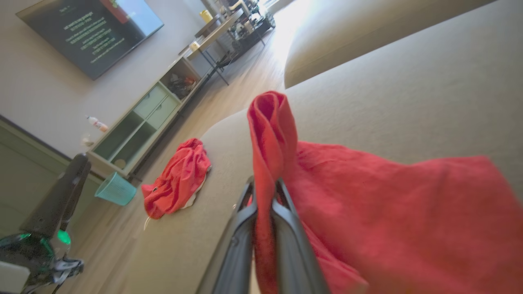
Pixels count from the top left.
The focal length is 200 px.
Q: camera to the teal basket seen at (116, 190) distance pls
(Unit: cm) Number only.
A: 166.5
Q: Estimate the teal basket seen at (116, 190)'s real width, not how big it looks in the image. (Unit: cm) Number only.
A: 26.6
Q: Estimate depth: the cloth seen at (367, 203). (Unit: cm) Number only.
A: 15.0
